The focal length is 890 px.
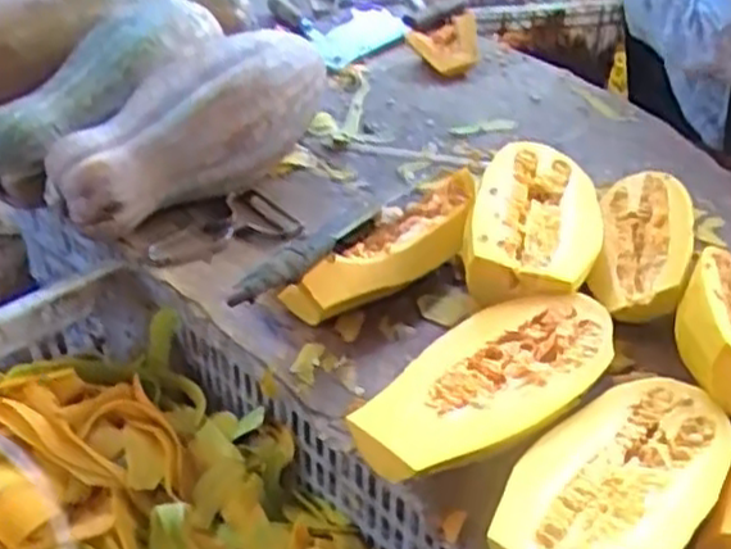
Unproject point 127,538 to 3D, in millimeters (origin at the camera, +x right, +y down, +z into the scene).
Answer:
(-198, 220, 749)

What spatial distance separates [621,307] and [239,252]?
359 mm

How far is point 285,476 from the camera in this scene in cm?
80.4

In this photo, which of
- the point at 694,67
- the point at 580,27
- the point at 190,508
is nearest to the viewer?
the point at 190,508

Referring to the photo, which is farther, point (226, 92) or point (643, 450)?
point (226, 92)

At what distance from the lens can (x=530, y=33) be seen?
4.096 ft

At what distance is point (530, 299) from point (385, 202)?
0.221m

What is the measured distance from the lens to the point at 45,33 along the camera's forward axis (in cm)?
95.7

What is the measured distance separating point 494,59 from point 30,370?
0.675m

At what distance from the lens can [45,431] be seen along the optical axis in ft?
2.493

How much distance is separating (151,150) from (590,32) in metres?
0.755

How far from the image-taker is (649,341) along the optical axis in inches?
29.87

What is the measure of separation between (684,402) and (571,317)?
0.374 feet

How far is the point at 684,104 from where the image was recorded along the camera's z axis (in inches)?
48.82

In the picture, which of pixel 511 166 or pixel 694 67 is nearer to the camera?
pixel 511 166

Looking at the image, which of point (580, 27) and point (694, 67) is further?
point (580, 27)

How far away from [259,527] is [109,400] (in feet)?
0.579

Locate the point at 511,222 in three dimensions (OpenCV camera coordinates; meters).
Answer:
(0.127, -0.045, 0.773)

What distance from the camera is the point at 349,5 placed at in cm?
124.8

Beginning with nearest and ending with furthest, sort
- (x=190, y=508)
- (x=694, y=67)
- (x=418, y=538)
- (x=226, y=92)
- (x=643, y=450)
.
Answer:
(x=643, y=450), (x=418, y=538), (x=190, y=508), (x=226, y=92), (x=694, y=67)

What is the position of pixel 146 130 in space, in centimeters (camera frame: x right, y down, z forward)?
(-20.5, -13.5, 85.6)

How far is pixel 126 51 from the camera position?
921 millimetres

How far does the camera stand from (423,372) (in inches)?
26.24
